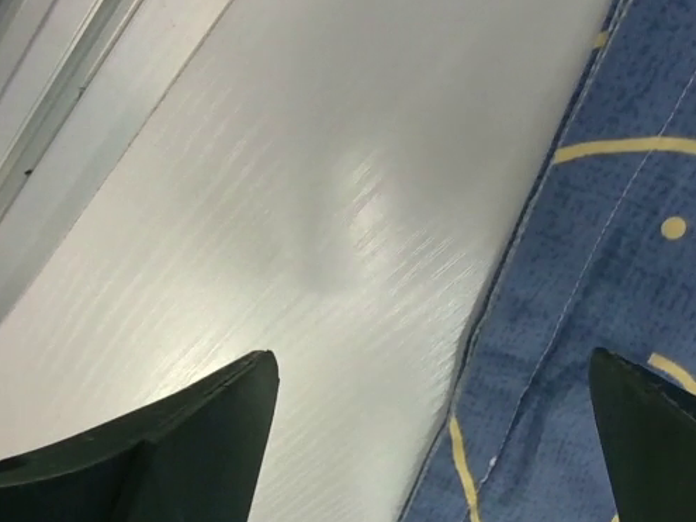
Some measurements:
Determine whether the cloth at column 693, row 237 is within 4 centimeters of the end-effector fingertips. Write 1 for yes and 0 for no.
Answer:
0
